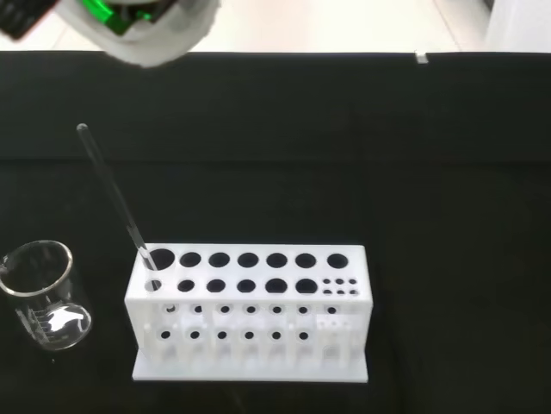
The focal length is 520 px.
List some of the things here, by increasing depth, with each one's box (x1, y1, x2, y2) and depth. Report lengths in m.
glass stirring rod: [77, 123, 158, 271], 0.461 m
white test tube rack: [125, 243, 373, 382], 0.495 m
glass beaker: [0, 241, 92, 350], 0.535 m

